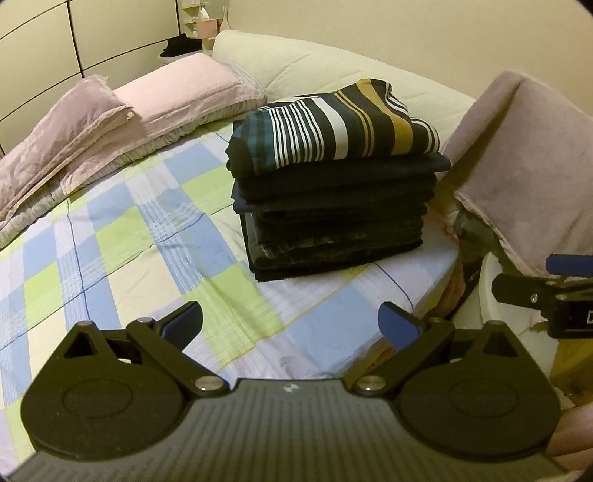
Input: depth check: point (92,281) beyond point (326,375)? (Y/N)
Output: Y
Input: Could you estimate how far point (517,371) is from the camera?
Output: 5.3 centimeters
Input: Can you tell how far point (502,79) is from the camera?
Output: 32.7 centimeters
